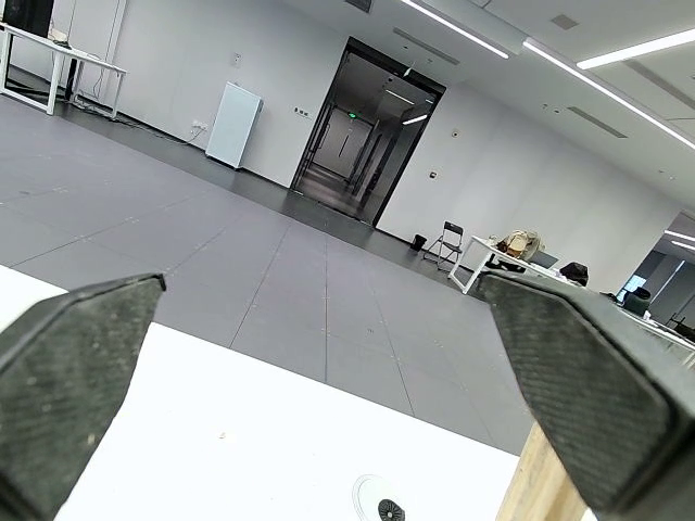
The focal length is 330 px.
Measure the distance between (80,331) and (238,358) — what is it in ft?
1.186

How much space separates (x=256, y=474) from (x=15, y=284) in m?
0.330

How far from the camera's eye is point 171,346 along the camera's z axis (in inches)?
14.76

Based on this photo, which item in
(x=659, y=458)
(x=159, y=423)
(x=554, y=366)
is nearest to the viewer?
(x=659, y=458)

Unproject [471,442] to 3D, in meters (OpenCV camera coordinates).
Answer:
(0.183, 0.240, 0.458)

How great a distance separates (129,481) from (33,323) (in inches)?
10.17

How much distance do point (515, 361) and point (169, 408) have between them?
323 mm

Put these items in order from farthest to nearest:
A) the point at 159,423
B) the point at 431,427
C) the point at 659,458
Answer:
the point at 431,427
the point at 159,423
the point at 659,458

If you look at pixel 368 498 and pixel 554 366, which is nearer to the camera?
pixel 554 366

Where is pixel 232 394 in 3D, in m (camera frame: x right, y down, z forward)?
(-0.115, 0.134, 0.354)

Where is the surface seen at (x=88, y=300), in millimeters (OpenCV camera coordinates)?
(-51, 6, 67)

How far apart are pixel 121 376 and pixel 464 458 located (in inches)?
17.99

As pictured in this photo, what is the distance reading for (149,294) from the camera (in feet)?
0.287

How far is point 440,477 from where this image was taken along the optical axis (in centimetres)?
37.5

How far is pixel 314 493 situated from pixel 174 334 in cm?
23.5

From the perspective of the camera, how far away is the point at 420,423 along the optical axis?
17.49 inches

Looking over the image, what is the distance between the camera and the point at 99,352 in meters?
0.070

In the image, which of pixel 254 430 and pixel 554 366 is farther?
pixel 254 430

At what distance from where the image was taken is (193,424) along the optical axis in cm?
30.4

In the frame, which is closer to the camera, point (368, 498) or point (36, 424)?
point (36, 424)

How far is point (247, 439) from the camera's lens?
0.314 meters

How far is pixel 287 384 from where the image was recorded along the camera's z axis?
15.73 inches

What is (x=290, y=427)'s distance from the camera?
348mm
